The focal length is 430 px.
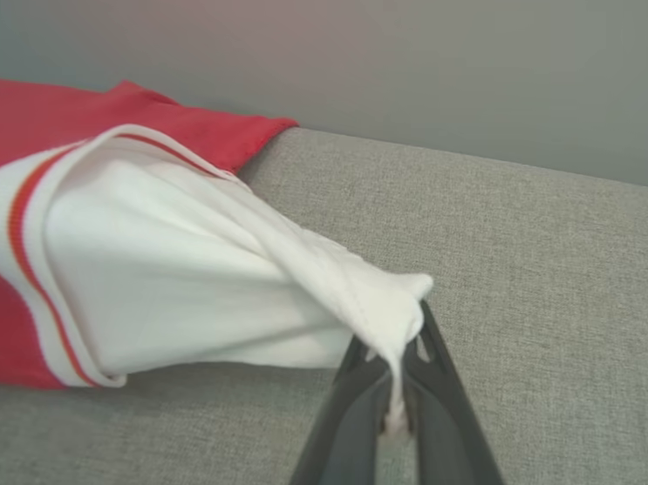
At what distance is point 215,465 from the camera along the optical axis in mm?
152

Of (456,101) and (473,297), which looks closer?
(473,297)

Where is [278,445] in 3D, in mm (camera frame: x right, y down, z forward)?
(-16, 75, 155)

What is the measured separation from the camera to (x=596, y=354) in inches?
6.81

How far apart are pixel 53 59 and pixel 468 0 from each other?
42.9 cm

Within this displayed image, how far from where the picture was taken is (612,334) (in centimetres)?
17.9

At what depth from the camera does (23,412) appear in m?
0.165

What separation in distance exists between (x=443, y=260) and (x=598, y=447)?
103 mm

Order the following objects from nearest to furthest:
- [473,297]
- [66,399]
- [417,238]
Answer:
1. [66,399]
2. [473,297]
3. [417,238]

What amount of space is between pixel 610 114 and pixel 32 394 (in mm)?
429

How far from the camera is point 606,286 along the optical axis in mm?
194

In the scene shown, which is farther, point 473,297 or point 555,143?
point 555,143

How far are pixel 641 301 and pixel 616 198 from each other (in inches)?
3.05

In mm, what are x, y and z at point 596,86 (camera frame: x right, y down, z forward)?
(222, -129, 327)

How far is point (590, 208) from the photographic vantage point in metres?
0.230

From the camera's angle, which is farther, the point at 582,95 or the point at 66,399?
the point at 582,95

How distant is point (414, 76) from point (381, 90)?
1.34 inches

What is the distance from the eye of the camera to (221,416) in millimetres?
162

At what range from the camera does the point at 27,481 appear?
0.496 ft

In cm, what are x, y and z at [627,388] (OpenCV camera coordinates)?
(13.1, 6.3, 16.4)

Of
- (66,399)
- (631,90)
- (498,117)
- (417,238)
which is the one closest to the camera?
(66,399)

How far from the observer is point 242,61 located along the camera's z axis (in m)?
0.420

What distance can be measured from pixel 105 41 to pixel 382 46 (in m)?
0.279
